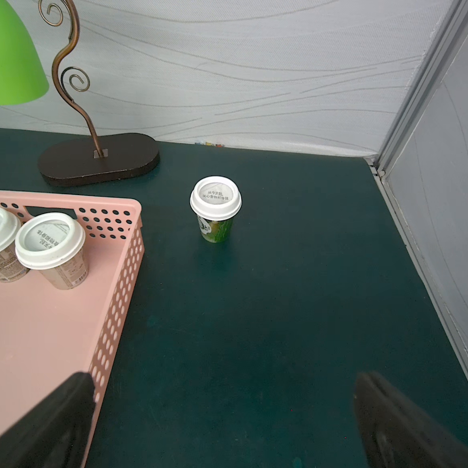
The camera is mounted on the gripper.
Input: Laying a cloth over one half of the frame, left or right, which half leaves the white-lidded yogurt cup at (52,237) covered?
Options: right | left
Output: left
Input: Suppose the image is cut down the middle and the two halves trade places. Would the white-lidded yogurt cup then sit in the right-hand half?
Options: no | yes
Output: yes
